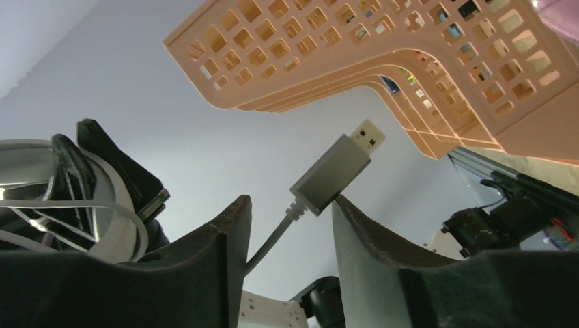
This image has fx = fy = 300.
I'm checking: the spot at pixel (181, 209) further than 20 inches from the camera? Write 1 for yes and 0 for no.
1
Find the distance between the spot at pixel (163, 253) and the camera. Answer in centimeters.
7.6 centimeters or so.
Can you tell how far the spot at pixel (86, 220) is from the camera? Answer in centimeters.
Close to 22.4 centimeters.
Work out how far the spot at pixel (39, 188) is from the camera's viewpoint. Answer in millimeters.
About 245 millimeters.
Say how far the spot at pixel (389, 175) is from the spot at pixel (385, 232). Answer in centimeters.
Best guess: 70.2 centimeters.
